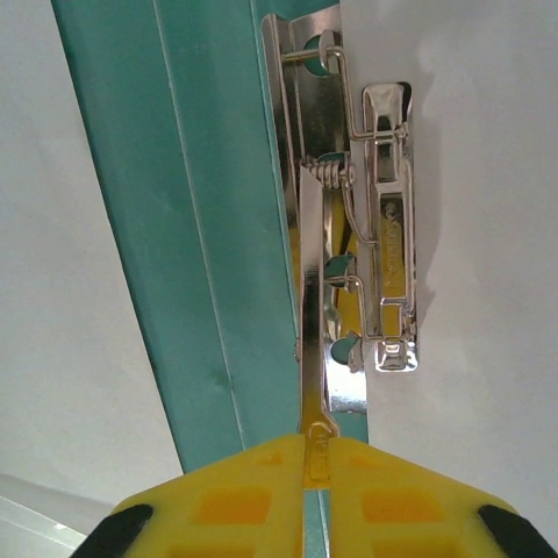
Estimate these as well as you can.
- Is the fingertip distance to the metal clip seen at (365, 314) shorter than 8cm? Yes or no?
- Yes.
